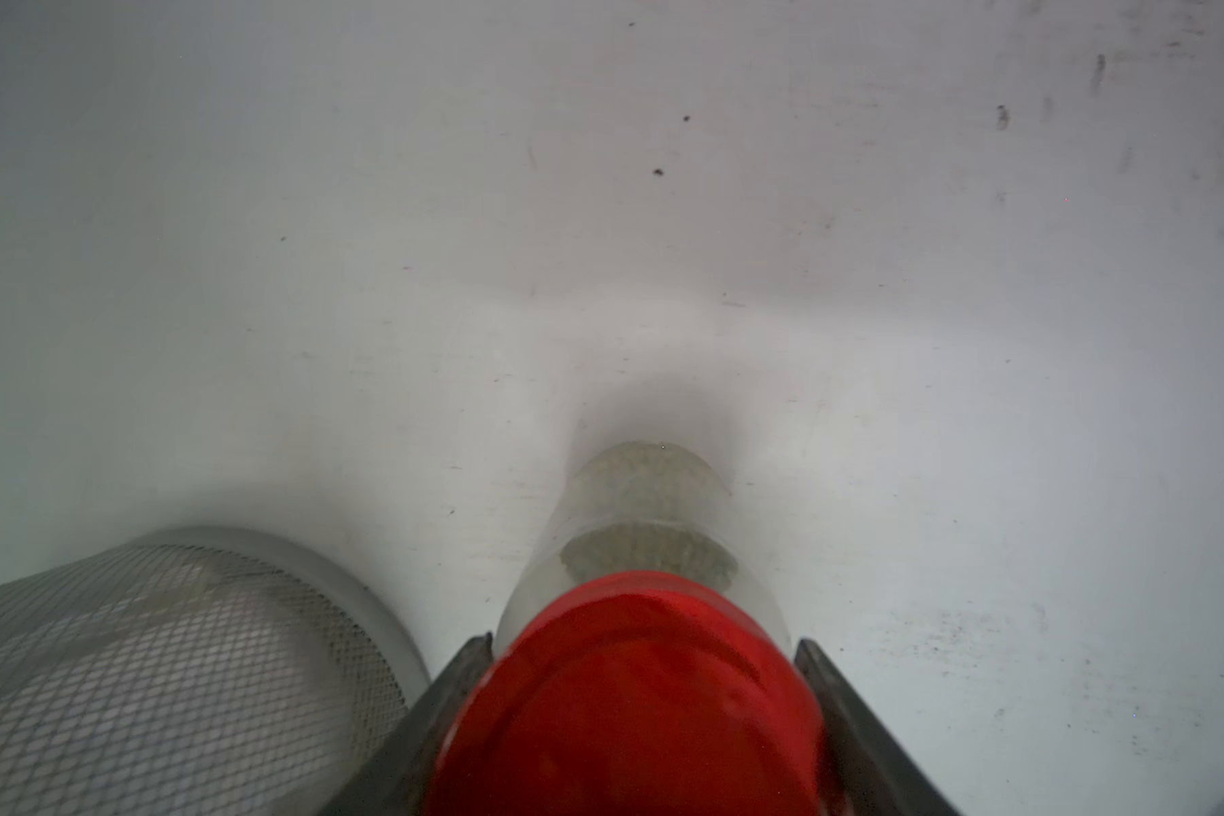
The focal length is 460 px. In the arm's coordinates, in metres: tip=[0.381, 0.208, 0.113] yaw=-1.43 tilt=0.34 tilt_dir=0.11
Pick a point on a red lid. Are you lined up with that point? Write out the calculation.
Red lid: at (643, 706)
Spot straight below the gripper: (641, 498)
Offset right in the picture ≈ -0.001 m
Offset up in the picture ≈ 0.016 m, after correcting for the viewing angle (in raw pixels, the point is below the landing spot)
Picture right, in the arm's axes = (cos(yaw), sin(yaw)) = (cos(-1.43), sin(-1.43)) = (0.140, -0.990)
Picture up, in the arm's axes = (-sin(yaw), cos(yaw)) = (0.990, 0.140)
Move = offset right × picture right + offset up × picture up = -0.001 × (0.140, -0.990) + 0.016 × (0.990, 0.140) = (0.016, 0.003) m
Goal = tip + move = (0.381, 0.208) + (0.016, 0.003) = (0.397, 0.211) m
Distance to move = √(0.016² + 0.003²) = 0.016 m
Lined up (within 0.02 m)? 0.016 < 0.02, so yes
